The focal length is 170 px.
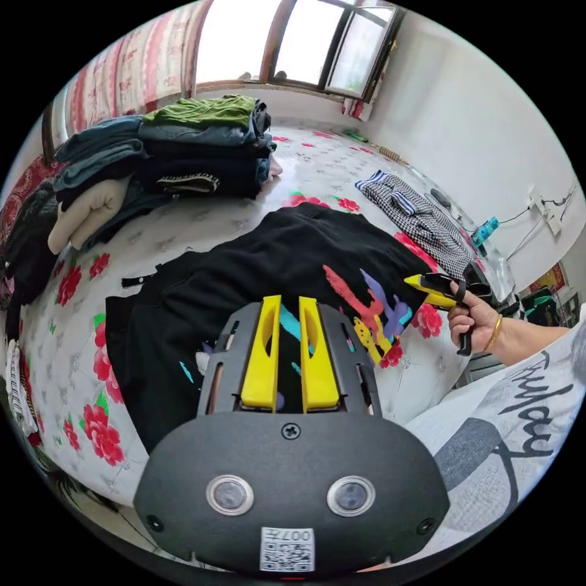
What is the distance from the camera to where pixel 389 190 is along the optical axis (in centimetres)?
67.0

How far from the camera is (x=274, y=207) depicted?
0.52m

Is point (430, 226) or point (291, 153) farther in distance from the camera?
point (291, 153)

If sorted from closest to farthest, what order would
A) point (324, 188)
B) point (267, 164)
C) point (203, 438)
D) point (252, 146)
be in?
point (203, 438) → point (252, 146) → point (267, 164) → point (324, 188)

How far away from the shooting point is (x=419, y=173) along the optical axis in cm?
122.9

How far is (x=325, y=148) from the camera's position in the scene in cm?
97.7

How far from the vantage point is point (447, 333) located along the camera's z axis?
16.33 inches

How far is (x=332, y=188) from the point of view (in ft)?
2.16

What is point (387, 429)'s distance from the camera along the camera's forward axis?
0.04 m

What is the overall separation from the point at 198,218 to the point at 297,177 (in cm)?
47.3

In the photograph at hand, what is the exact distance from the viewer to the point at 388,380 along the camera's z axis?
32.4cm

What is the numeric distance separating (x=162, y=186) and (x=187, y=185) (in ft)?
0.30

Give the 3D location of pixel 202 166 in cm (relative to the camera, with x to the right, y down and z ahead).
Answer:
(-25.5, -35.7, 34.5)

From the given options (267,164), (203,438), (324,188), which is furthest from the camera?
(324,188)

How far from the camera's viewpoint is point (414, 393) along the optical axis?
0.31 metres

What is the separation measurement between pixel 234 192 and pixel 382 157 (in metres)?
1.70

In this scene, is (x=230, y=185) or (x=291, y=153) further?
(x=291, y=153)

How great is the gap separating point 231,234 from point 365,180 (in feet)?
2.73

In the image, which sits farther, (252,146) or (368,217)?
(368,217)

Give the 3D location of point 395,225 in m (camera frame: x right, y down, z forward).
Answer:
(0.426, -0.306, 0.620)

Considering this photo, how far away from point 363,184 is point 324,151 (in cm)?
54.5

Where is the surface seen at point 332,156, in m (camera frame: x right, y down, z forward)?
(0.244, -0.941, 0.904)

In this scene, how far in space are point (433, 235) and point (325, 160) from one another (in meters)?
0.74
